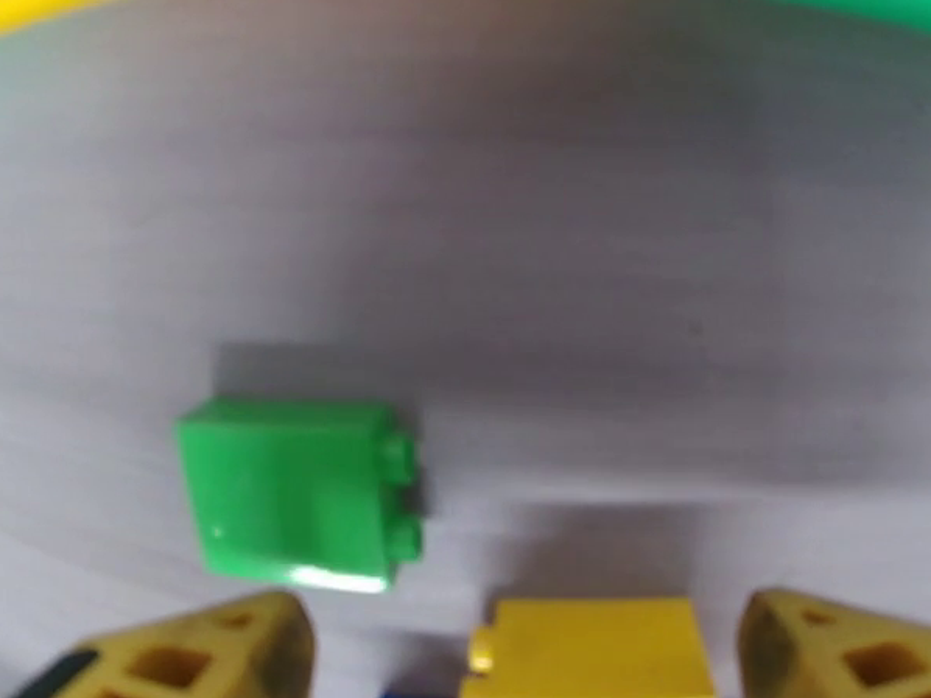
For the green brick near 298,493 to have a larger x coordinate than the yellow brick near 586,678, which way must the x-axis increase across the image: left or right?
left
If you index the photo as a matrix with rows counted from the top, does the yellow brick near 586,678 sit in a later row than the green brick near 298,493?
yes
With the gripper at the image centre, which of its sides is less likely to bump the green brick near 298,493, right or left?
right
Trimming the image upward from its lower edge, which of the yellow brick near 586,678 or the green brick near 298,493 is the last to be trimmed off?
the green brick
